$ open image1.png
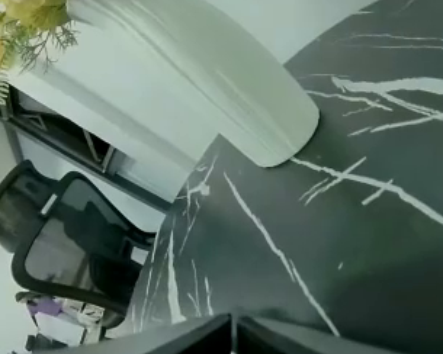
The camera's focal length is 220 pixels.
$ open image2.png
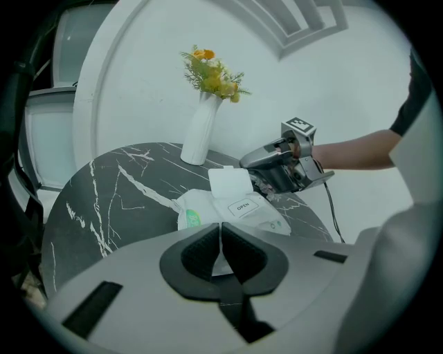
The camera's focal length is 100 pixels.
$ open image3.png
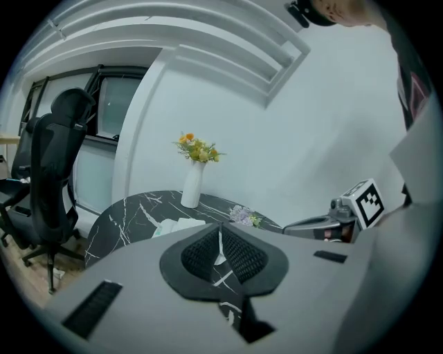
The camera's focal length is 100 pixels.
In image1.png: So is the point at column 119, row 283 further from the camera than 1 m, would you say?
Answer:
No.
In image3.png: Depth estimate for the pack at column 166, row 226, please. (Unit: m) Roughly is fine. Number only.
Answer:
0.25
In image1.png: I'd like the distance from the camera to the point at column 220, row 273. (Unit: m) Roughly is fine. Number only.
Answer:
0.20
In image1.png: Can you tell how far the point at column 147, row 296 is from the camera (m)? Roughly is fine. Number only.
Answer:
0.31
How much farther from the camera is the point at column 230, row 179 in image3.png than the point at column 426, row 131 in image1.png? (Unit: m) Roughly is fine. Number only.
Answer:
0.75
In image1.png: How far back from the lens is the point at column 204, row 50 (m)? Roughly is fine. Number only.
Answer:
0.16
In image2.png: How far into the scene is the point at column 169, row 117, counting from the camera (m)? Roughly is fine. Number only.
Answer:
0.45
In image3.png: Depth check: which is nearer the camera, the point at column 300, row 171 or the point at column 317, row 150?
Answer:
point at column 317, row 150
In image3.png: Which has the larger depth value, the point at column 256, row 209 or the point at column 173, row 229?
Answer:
point at column 256, row 209
